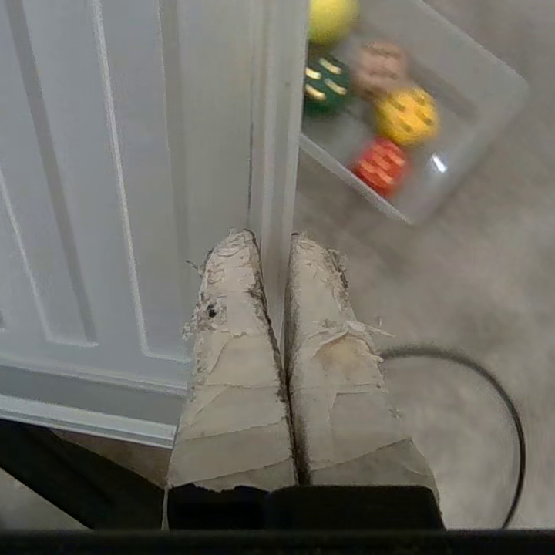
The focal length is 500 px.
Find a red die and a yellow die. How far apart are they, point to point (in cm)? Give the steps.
Red die: at (382, 164), depth: about 50.6 cm
Yellow die: at (406, 109), depth: about 50.2 cm
Difference across the image: about 6.1 cm
Depth difference = 50.6 - 50.2 = 0.4 cm
Straight-line distance = sqrt(difference across the image^2 + depth difference^2) = sqrt(6.1^2 + 0.4^2) = 6.1 cm
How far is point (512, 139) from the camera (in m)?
0.55
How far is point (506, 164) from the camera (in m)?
0.55
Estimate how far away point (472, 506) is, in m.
0.56
